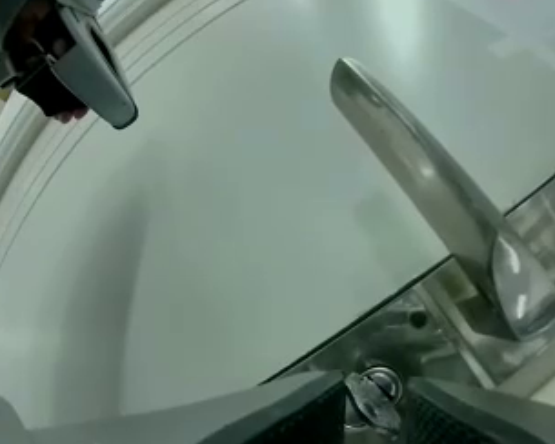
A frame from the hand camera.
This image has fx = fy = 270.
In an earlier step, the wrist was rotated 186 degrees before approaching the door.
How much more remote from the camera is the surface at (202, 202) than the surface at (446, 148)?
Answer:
79 mm
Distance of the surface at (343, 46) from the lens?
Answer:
225 mm
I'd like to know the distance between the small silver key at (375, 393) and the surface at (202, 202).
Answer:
181 mm
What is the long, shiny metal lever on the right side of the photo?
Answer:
It is a door handle.
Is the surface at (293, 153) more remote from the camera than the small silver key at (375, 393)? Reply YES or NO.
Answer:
YES
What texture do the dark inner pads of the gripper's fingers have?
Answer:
A fine, bumpy grid texture
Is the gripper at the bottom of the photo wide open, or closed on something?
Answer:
It is closed on a small metal piece.
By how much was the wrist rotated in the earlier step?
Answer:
186 degrees
